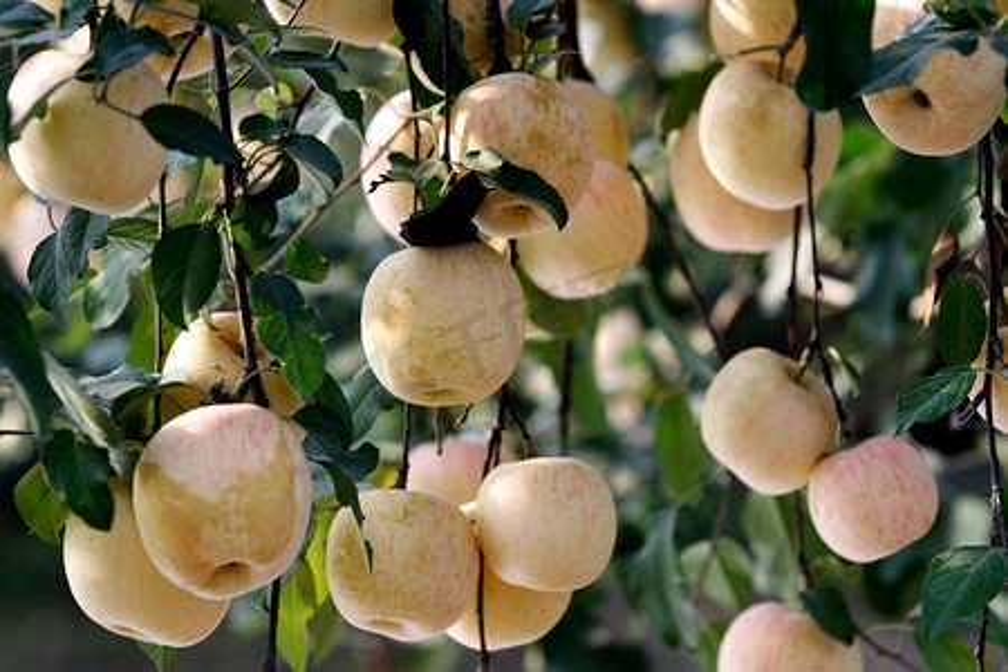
how far away is the green leaf at (661, 585) from the camera in this shot Answer: 127.3 cm
Which is closer to where the photo was taken from, the red blushed apple at (872, 498) or the apple at (222, 498)? Answer: The apple
Give me the depth of the spot at (182, 563). Answer: 79.2 cm
What's the range from the camera to the dark green leaf at (290, 330)? Answer: 81.3 cm
How far back from the lens is the spot at (229, 420)? Answer: 80.2 cm
Could you tell me how far apart the apple at (222, 498) and the green leaf at (661, 585) really are? Answer: 54.0 cm
Is the spot at (272, 500) more distant from the camera than 200 cm? Answer: No
What's the depth to the spot at (825, 54)? Answer: 77.1 cm
